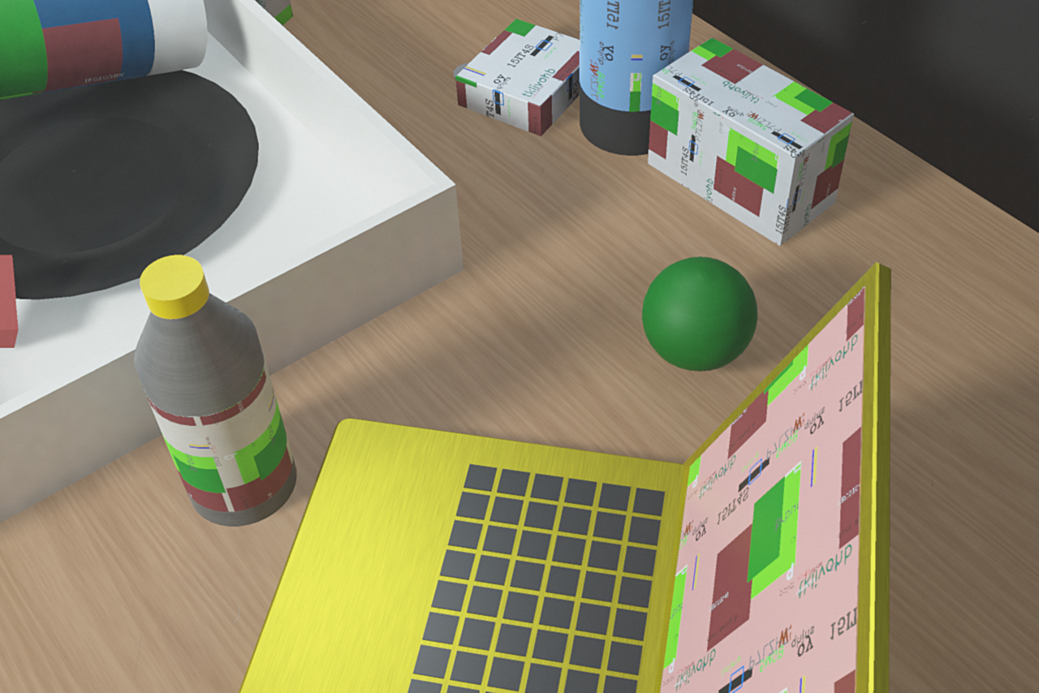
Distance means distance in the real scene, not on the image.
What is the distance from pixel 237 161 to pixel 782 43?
53.2 cm

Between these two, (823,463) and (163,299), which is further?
(163,299)

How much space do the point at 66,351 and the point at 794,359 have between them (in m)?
0.456

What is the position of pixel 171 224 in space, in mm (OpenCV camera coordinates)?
(-236, -83, 847)

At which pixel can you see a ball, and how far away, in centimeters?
(700, 314), 71.4 centimeters

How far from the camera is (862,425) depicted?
0.513 m

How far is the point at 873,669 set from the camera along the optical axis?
434 millimetres

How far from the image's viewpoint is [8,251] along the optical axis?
2.753 feet

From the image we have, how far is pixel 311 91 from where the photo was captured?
877 mm

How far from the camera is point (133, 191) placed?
2.885 feet

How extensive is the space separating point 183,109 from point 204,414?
0.380 m

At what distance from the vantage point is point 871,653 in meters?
0.439

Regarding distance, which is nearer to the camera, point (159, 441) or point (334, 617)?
point (334, 617)

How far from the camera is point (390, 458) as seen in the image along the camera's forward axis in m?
0.714

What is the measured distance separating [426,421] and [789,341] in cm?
23.1

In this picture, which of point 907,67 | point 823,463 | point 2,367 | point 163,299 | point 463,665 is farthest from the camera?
point 907,67

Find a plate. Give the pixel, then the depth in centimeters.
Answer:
(118, 178), 88.8 centimeters

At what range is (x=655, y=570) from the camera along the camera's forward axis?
25.98 inches

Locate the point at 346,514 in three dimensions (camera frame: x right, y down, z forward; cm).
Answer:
(-9.6, 9.3, 68.9)
